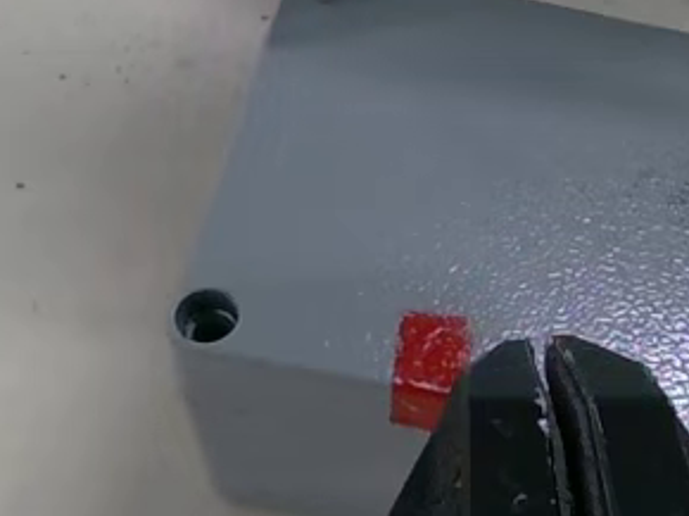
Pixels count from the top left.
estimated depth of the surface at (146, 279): 7.1 in
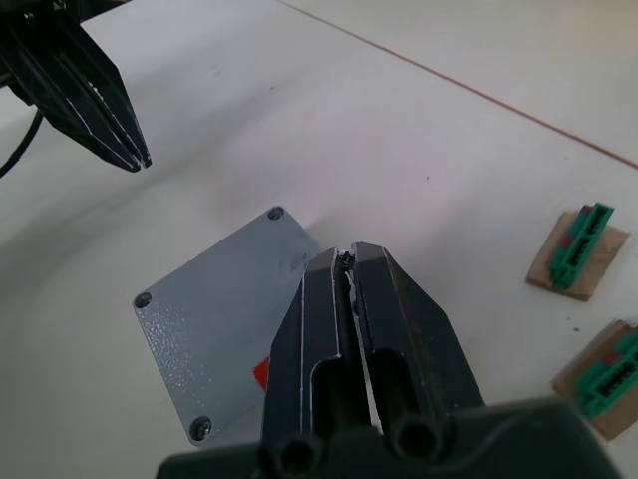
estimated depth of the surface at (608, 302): 6.9 in
